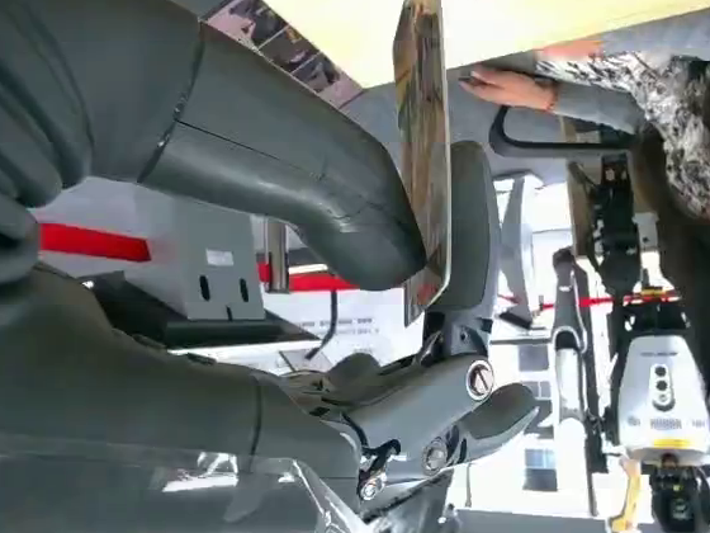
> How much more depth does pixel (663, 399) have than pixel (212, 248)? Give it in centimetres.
41.6
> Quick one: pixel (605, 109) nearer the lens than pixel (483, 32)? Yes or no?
No
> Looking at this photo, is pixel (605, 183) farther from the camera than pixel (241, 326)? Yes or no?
Yes
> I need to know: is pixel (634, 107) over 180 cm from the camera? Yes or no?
No
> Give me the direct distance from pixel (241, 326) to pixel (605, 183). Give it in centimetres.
129.2
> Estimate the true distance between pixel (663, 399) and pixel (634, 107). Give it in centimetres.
107.2
